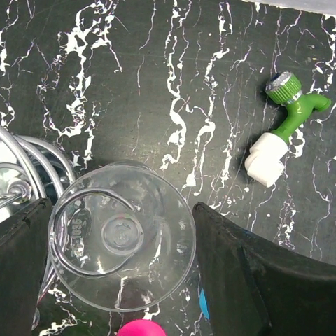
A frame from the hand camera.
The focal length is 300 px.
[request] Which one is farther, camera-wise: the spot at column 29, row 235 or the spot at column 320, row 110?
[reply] the spot at column 320, row 110
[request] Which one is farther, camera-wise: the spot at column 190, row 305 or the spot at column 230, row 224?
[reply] the spot at column 190, row 305
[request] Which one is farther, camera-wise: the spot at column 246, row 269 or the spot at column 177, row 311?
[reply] the spot at column 177, row 311
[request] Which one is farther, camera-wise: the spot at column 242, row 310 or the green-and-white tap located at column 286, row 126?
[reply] the green-and-white tap located at column 286, row 126
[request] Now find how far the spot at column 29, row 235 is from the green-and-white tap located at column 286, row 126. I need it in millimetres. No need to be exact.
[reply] 384 millimeters
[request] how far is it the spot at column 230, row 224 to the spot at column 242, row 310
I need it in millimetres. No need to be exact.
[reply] 33 millimeters
